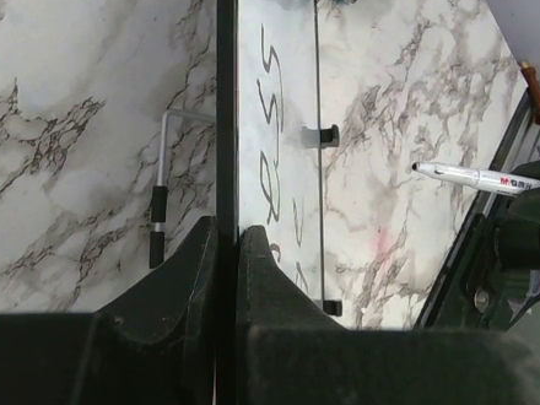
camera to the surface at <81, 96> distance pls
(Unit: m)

It's 0.317 metres away.

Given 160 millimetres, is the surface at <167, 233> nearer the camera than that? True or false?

False

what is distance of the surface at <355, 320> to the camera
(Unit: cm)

I'd say 46.9 centimetres.

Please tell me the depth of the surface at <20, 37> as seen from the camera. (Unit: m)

About 0.294 metres.

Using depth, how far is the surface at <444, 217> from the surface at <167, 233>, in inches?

Just about 14.2 inches.

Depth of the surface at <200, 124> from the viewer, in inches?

Close to 14.7 inches.

